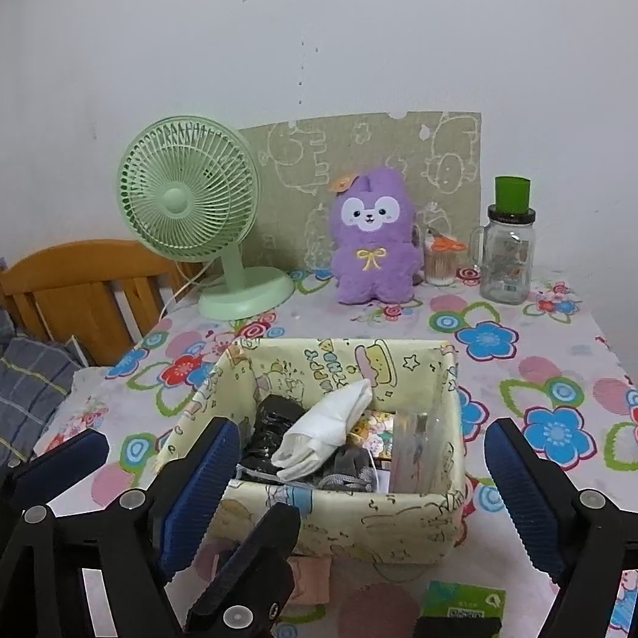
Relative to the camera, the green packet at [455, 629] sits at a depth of 16.3 cm.
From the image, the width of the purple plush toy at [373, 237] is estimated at 12.9 cm.
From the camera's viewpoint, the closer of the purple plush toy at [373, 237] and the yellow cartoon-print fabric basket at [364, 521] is the yellow cartoon-print fabric basket.
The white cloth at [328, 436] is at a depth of 24.1 cm.
